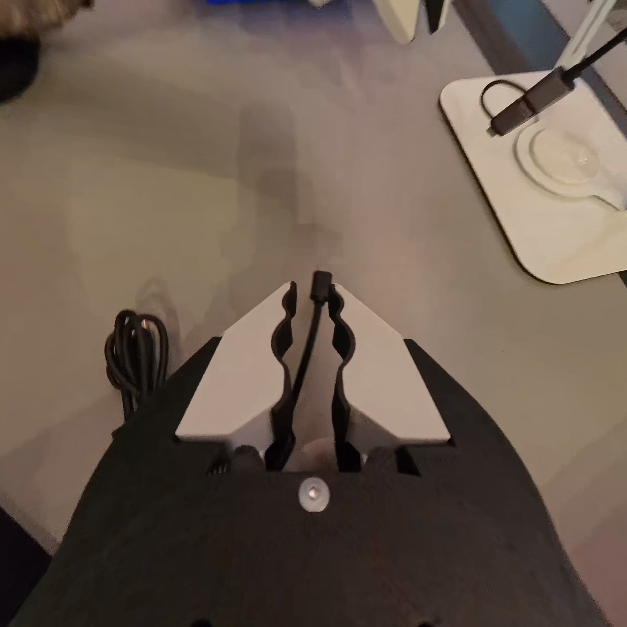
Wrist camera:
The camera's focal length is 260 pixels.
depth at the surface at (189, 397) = 7.2 cm
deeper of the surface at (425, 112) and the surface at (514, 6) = the surface at (514, 6)
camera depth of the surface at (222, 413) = 6.8 cm
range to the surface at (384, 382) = 7.8 cm
